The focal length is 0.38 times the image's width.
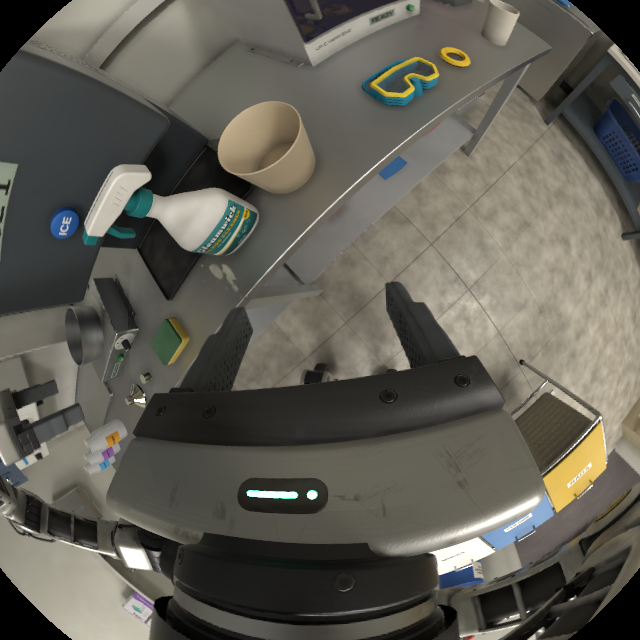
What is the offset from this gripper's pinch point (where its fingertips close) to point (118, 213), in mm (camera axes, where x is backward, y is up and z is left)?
(-19, 101, 202)

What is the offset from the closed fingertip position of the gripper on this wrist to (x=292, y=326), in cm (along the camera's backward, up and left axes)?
(-119.6, -4.4, 15.0)

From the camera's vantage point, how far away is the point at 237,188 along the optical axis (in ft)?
1.27

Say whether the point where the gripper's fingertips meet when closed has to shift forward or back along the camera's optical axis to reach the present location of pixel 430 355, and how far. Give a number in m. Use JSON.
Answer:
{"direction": "back", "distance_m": 0.068}

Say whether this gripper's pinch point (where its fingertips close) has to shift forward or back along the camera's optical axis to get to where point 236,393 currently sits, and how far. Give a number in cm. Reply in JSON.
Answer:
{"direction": "back", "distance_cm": 8.4}

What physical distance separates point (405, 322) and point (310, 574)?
3.97 inches

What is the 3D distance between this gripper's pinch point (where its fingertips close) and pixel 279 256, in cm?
26.5

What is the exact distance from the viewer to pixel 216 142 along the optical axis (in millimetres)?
387

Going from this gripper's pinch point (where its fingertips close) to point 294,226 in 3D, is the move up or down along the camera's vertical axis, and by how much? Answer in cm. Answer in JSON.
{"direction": "up", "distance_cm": 14.5}

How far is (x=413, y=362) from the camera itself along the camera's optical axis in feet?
0.33

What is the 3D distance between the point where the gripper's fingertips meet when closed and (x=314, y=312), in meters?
1.16

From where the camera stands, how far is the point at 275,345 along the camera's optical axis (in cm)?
139.2

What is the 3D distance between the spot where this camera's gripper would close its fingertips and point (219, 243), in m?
0.27

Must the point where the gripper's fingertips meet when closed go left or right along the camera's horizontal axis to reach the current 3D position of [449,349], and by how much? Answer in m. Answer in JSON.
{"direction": "right", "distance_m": 0.052}

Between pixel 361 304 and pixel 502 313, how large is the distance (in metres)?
0.79

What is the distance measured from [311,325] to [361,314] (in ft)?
0.91

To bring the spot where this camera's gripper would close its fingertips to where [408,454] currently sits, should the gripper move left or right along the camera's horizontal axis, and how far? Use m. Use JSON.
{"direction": "right", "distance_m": 0.021}

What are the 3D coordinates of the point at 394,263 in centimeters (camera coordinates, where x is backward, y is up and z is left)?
(-117.0, 28.5, -37.6)

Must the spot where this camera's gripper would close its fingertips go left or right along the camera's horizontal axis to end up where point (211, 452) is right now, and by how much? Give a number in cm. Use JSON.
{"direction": "left", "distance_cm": 2.4}

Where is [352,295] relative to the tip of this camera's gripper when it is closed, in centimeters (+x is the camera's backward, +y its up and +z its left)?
(-109.3, 11.9, -17.1)
